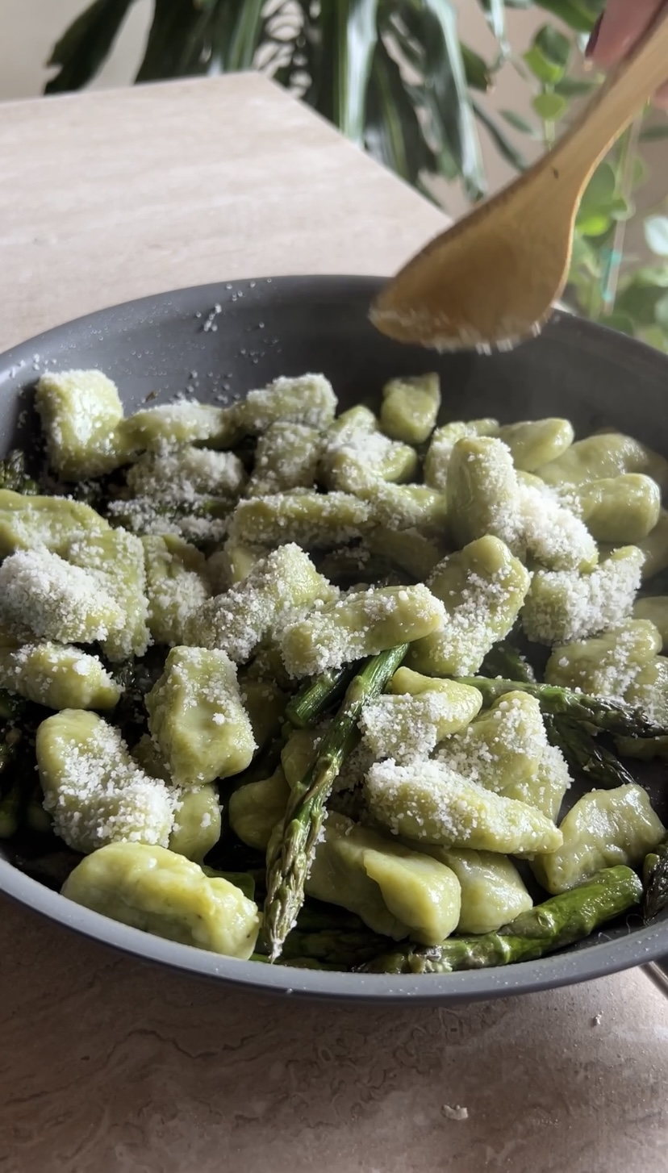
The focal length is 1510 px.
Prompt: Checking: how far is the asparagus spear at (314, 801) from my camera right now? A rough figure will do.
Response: It's about 0.43 m away.

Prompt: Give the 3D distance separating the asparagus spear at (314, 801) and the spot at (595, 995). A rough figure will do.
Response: About 0.10 m.

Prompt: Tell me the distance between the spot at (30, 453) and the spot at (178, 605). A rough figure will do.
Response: 0.11 m or so.

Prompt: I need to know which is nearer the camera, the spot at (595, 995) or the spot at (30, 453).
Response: The spot at (595, 995) sits closer.

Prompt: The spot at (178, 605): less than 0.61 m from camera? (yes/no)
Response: Yes

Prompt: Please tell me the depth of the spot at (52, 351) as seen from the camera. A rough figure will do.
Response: The camera is 0.56 m from the spot at (52, 351).

